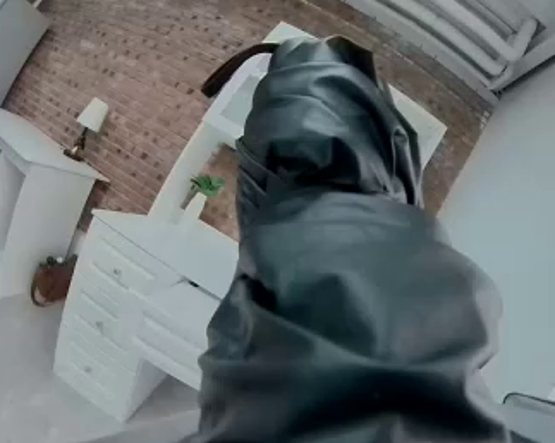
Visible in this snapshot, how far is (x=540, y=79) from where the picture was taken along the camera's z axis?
41.39 inches

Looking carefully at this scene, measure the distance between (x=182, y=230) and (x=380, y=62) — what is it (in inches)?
61.95

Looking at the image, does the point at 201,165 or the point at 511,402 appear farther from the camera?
the point at 201,165

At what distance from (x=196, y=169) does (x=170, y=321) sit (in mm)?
1020

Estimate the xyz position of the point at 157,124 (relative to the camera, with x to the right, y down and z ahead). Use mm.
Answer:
(-760, -613, 1634)

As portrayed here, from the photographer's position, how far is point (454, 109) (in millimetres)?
1470

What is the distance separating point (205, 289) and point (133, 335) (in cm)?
30.0

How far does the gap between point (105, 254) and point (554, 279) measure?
1.504 m

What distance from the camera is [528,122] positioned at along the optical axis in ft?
3.292

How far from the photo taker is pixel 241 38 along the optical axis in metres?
1.620

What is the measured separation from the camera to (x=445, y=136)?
1.461 m

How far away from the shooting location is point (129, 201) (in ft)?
5.323

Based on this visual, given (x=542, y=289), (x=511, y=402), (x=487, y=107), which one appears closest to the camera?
(x=511, y=402)

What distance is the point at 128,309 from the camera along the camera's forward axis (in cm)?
60.9

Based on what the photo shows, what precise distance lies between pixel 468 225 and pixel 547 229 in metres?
0.459

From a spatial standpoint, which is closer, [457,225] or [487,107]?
[457,225]

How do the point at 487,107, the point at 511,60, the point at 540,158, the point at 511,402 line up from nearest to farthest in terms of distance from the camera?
the point at 511,402 < the point at 540,158 < the point at 511,60 < the point at 487,107

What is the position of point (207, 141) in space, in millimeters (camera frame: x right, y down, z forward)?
(-370, -415, 1390)

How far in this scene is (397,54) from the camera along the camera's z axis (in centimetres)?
152.9

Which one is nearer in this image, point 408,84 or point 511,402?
point 511,402

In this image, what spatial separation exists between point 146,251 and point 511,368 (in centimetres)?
121.8

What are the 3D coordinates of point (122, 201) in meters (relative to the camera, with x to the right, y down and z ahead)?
(-0.976, -0.146, 1.627)

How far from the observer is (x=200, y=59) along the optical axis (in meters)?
1.635
